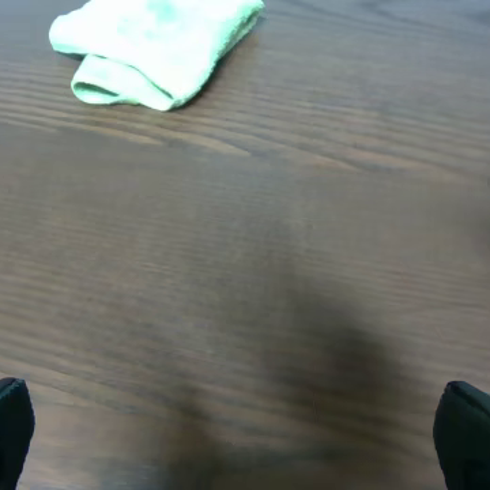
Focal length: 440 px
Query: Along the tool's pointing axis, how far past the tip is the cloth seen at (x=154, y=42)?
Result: roughly 0.298 metres
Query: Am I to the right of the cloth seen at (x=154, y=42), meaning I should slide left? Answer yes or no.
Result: yes
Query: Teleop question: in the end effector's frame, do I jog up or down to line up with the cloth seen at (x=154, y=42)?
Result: up
